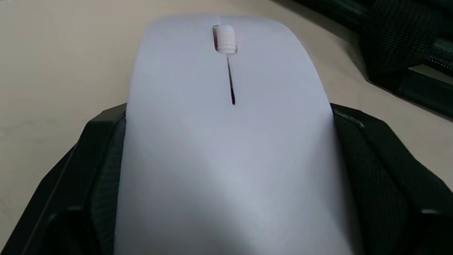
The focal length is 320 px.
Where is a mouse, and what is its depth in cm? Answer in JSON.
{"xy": [233, 186], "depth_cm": 7.0}
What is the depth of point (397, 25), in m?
0.188
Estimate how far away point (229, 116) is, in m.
0.080
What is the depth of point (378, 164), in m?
0.066
